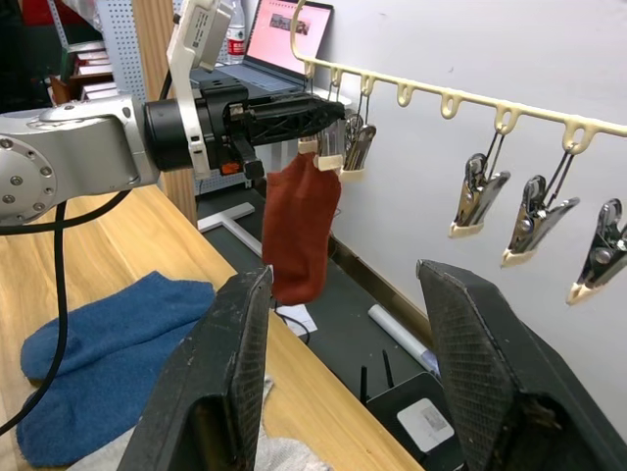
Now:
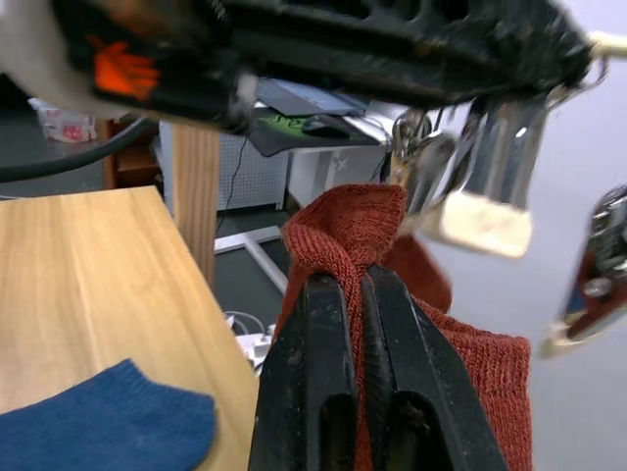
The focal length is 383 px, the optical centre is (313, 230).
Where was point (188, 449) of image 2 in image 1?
[201, 307]
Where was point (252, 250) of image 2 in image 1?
[229, 226]
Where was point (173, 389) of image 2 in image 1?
[186, 281]
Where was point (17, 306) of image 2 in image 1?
[73, 255]
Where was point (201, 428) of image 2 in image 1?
[206, 297]
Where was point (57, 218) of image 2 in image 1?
[78, 201]
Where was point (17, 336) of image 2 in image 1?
[80, 270]
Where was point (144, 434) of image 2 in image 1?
[174, 303]
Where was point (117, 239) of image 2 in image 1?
[126, 209]
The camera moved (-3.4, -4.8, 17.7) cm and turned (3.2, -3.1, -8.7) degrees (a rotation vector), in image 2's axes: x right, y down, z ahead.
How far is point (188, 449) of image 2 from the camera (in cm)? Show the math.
Match in image 1: (201, 307)
Lens distortion: small
Corrected for the turn = (201, 307) rotated by (-3.2, 3.1, 8.7) degrees = (210, 312)
Shift in y = 312 - 449 = -137 px
Pixels from centre = 312 - 230 = 82 px
Depth = (focal length · move down - pixels from centre · move ahead) / shift = (383 · (-4.8) - 82 · 17.7) / (-137) = (-1838.4 - 1451.4) / (-137) = -3289.8 / (-137) = 24.0 cm
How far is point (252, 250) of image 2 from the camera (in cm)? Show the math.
Match in image 1: (229, 226)
Lens distortion: small
Corrected for the turn = (229, 226) rotated by (-3.2, 3.1, 8.7) degrees = (250, 236)
Shift in y = 236 - 250 = -14 px
Pixels from centre = 236 - 230 = 6 px
Depth = (focal length · move down - pixels from centre · move ahead) / shift = (383 · (-4.8) - 6 · 17.7) / (-14) = (-1838.4 - 106.2) / (-14) = -1944.6 / (-14) = 138.9 cm
